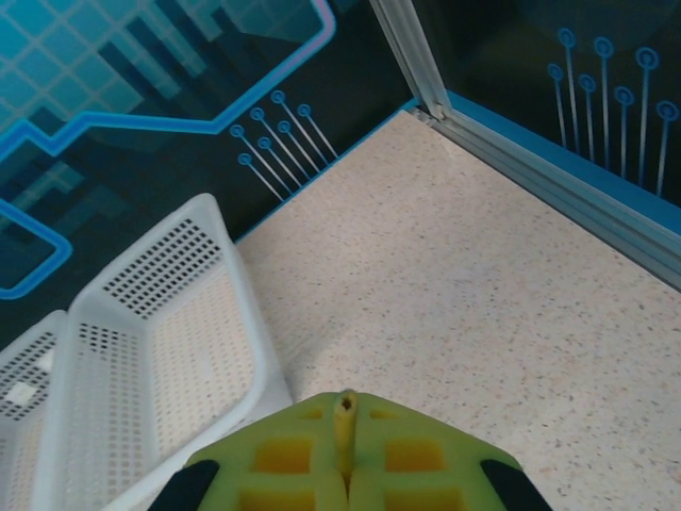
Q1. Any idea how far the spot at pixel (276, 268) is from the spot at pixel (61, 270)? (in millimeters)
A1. 314

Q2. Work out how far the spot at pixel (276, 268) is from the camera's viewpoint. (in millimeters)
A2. 566

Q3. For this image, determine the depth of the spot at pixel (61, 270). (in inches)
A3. 23.3

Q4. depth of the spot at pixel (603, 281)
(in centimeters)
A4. 34.5

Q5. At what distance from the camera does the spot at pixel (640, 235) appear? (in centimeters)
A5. 35.7

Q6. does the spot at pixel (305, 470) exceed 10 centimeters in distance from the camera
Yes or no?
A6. No

